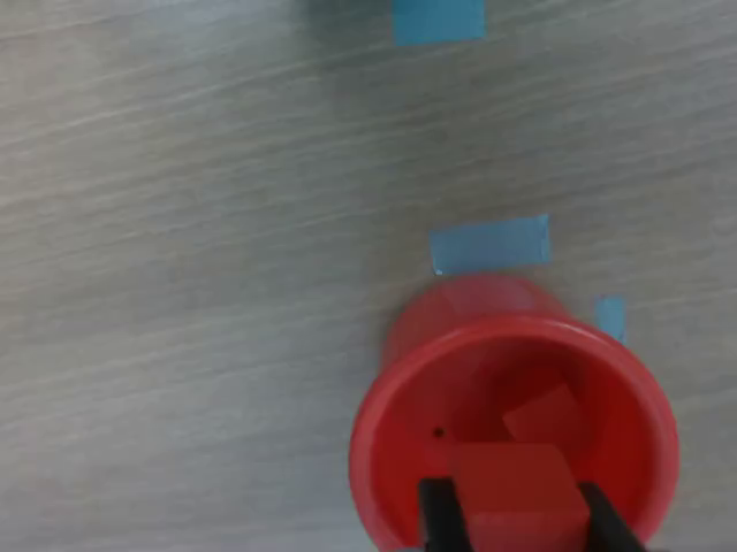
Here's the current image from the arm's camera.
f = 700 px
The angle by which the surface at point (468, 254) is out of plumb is 89°.
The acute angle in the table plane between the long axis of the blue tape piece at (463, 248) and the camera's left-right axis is 7°.
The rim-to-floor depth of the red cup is 8cm.
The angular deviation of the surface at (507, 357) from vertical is 79°.
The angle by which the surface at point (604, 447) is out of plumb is 4°.
